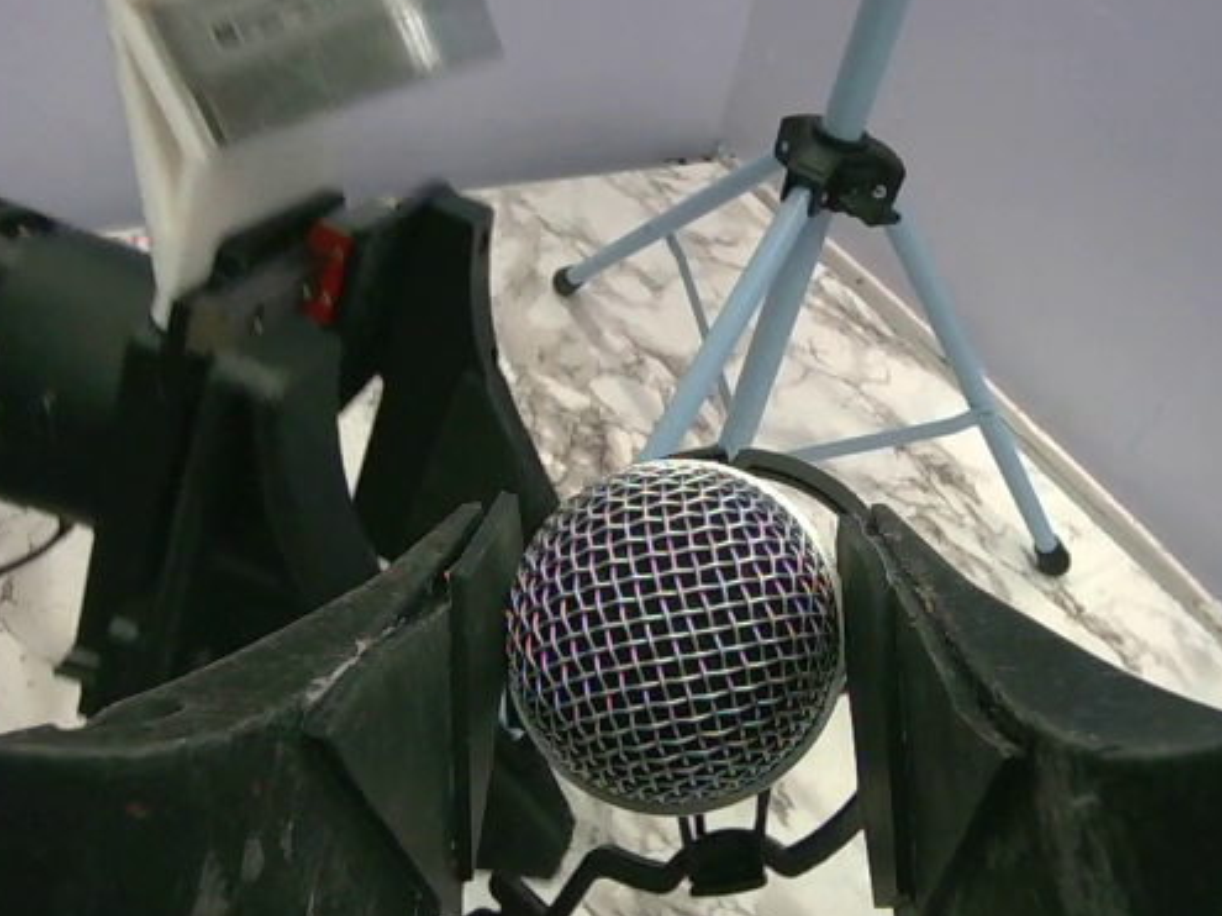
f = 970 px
Would the silver grille @ (677, 593) need a longer hook than the small tripod @ (843, 171) to pull it in to the camera?
no
If both were identical tools, which would look smaller to this wrist camera, the small tripod @ (843, 171) or the silver grille @ (677, 593)?
the small tripod
Suppose the image were accidentally flipped left-to-right. On which side of centre would the small tripod @ (843, 171) then be, right or left?
left
